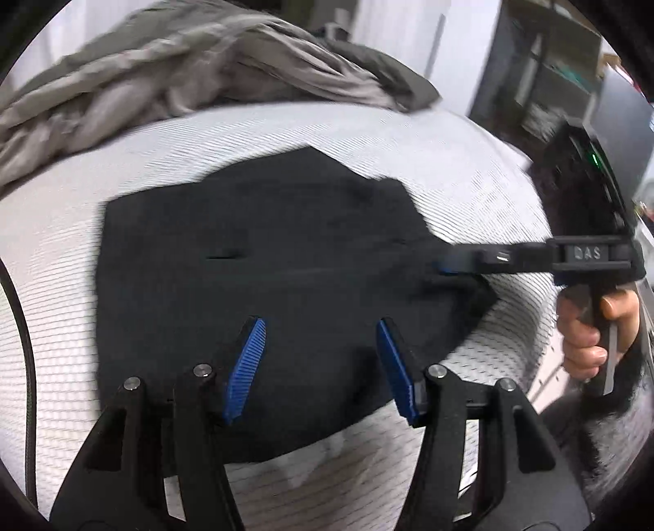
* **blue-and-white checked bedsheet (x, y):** no blue-and-white checked bedsheet visible
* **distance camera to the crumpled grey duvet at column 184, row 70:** 0.385 m
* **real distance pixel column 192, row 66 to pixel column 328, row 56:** 0.347 m
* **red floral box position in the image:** not in this picture
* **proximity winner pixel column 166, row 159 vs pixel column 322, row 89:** pixel column 166, row 159
